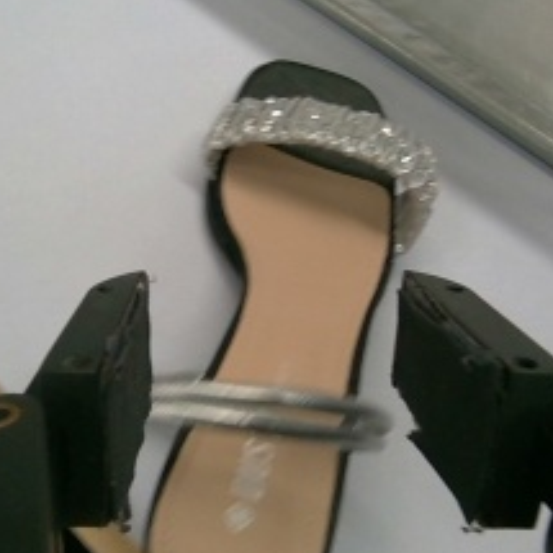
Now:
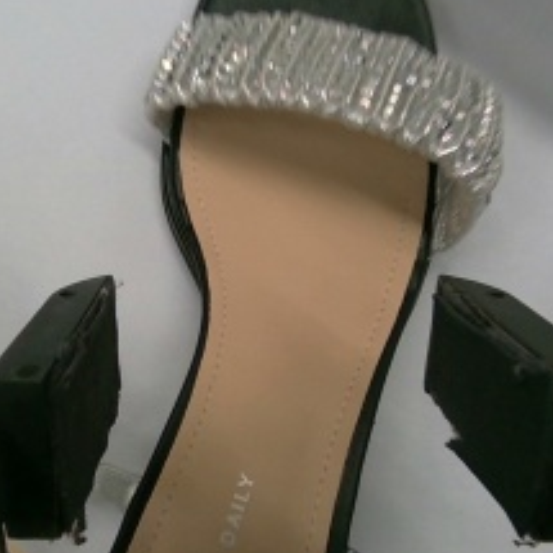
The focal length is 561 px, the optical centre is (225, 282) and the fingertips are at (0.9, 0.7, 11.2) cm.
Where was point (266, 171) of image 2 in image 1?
[281, 197]
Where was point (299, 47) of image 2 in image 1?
[314, 111]
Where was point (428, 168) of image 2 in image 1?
[389, 196]
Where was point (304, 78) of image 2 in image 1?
[319, 126]
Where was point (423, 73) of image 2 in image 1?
[388, 129]
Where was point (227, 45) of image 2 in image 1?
[265, 110]
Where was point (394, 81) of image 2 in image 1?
[372, 131]
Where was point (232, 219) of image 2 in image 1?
[260, 224]
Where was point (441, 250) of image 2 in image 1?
[400, 254]
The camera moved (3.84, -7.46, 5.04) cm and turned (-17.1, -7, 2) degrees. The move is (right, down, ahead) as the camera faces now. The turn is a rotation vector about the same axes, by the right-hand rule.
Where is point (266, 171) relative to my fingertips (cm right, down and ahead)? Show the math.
Same point in image 1: (281, 197)
Lens distortion: small
With the camera's turn undone = (281, 197) rotated by (17.1, 7, -2) degrees = (355, 4)
Shift in y = 4 - 171 = -167 px
Pixels from centre = 4 - 282 = -278 px
Depth = (focal length * move down - pixels from centre * move ahead) / shift = (561 * (-7.46) - (-278) * 5.04) / (-167) = (-4185.06 - (-1401.12)) / (-167) = -2783.94 / (-167) = 16.7 cm
Right of the camera = (x - centre x) * depth / focal length = (266 - 225) * 16.7 / 561 = 1.2 cm
Down from the camera = (y - centre y) * depth / focal length = (171 - 282) * 16.7 / 561 = -3.3 cm
Offset = (right, down, depth) - fingertips = (1.2, -3.3, 16.7) - (0.9, 0.7, 11.2) = (0.3, -4.0, 5.5) cm
Between the fingers? no
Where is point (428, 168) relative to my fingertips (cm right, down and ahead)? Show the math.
Same point in image 1: (389, 196)
Lens distortion: small
With the camera's turn undone = (389, 196) rotated by (17.1, 7, -2) degrees = (482, -7)
Shift in y = -7 - 168 = -175 px
Pixels from centre = -7 - 282 = -289 px
Depth = (focal length * move down - pixels from centre * move ahead) / shift = (561 * (-7.46) - (-289) * 5.04) / (-175) = (-4185.06 - (-1456.56)) / (-175) = -2728.5 / (-175) = 15.6 cm
Right of the camera = (x - centre x) * depth / focal length = (428 - 225) * 15.6 / 561 = 5.6 cm
Down from the camera = (y - centre y) * depth / focal length = (168 - 282) * 15.6 / 561 = -3.2 cm
Offset = (right, down, depth) - fingertips = (5.6, -3.2, 15.6) - (0.9, 0.7, 11.2) = (4.7, -3.9, 4.4) cm
Between the fingers? no
